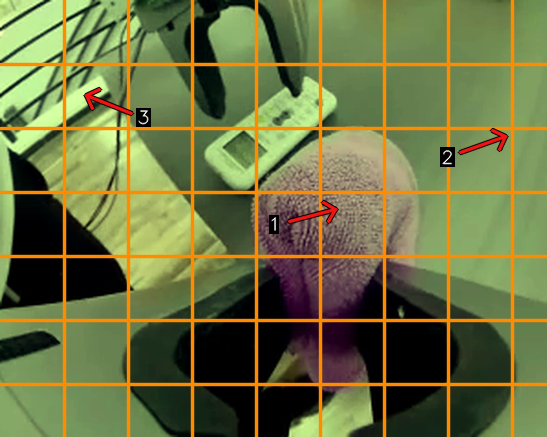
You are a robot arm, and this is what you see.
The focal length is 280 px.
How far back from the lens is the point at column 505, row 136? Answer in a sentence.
The camera is 0.195m from the point at column 505, row 136.
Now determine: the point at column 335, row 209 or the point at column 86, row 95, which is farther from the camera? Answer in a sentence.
The point at column 86, row 95 is the more distant one.
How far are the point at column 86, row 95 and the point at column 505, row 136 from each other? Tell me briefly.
2.413m or so.
